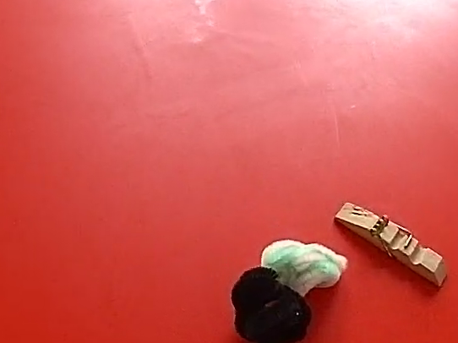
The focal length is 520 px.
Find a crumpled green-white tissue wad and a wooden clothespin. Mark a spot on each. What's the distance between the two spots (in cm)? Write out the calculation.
Crumpled green-white tissue wad: pixel (303, 264), depth ≈ 20.7 cm
Wooden clothespin: pixel (390, 242), depth ≈ 23.6 cm
Difference across the image ≈ 4.3 cm
Depth difference = 23.6 - 20.7 = 2.9 cm
Straight-line distance = √(difference across the image² + depth difference²) = √(4.3² + 2.9²) = 5.2 cm
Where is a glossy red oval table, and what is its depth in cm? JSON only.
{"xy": [91, 82], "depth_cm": 27.4}
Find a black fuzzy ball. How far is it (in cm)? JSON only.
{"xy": [269, 309], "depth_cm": 19.1}
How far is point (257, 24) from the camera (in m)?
0.33
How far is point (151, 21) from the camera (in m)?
0.31
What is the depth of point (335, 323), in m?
0.22
